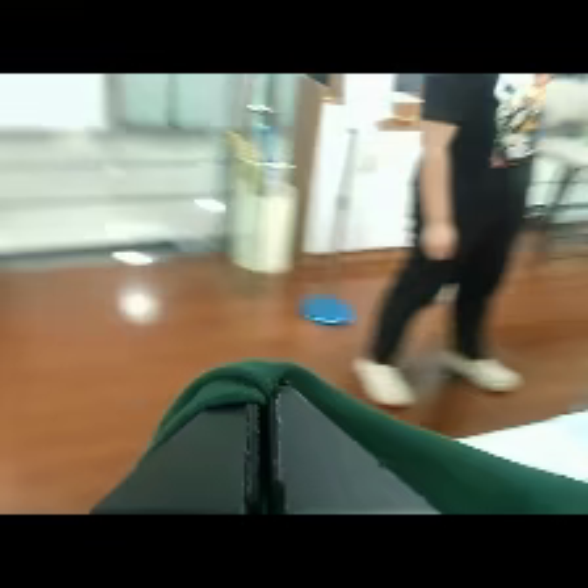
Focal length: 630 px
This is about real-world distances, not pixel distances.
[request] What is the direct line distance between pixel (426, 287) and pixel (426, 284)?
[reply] 0.01 m
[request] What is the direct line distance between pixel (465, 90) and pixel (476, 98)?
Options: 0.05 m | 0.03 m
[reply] 0.03 m
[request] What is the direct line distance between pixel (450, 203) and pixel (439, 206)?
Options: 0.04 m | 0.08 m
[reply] 0.04 m
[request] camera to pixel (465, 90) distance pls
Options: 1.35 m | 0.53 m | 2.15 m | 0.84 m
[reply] 1.35 m
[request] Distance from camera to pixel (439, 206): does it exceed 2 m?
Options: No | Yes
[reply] No
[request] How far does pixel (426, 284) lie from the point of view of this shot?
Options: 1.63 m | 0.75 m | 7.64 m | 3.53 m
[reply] 1.63 m
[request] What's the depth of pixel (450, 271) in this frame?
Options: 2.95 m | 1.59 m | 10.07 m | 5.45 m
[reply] 1.59 m
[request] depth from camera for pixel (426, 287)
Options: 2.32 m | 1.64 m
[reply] 1.64 m
